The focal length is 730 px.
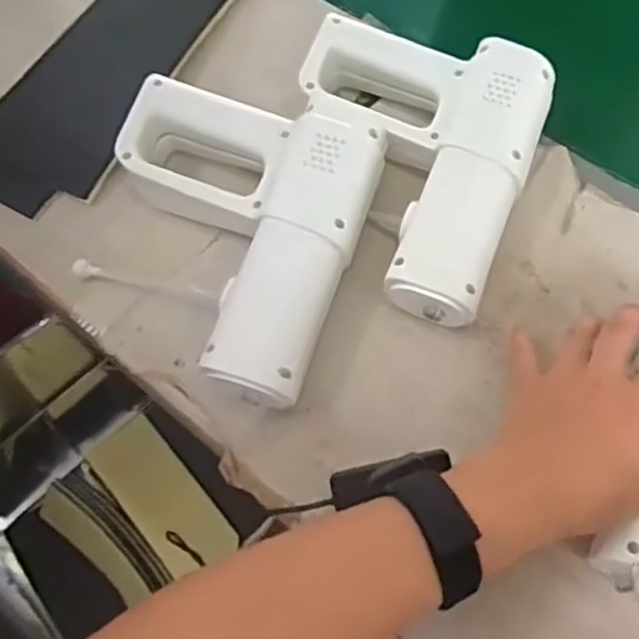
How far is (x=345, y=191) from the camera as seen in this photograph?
47.9 centimetres

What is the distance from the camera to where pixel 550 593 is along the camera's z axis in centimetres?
42.1

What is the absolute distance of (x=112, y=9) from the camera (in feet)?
2.10

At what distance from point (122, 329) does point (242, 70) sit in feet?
0.79

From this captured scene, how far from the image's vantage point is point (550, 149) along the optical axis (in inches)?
21.22

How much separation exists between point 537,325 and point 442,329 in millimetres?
67

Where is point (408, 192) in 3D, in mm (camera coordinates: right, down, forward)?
(67, -96, 531)

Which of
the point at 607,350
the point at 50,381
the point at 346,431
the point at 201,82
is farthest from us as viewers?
the point at 50,381

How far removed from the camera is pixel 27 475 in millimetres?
1146

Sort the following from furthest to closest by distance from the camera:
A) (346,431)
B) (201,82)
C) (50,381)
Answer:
(50,381) > (201,82) > (346,431)

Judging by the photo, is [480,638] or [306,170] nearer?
[480,638]

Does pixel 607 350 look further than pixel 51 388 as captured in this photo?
No

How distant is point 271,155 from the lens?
0.51 meters

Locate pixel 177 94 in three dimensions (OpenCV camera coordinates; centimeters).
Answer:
(-10.2, -16.5, 52.3)

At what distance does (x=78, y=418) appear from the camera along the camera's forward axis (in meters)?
1.14

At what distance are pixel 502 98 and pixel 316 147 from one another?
0.14m

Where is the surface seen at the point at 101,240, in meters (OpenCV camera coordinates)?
(-0.161, -0.061, 0.551)

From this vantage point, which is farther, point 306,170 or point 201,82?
point 201,82

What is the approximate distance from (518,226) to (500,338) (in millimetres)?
90

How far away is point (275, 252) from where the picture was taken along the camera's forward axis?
1.544ft

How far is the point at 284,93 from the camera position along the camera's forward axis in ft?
1.95

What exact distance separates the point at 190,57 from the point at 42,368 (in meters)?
0.52

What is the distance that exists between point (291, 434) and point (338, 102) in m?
0.23
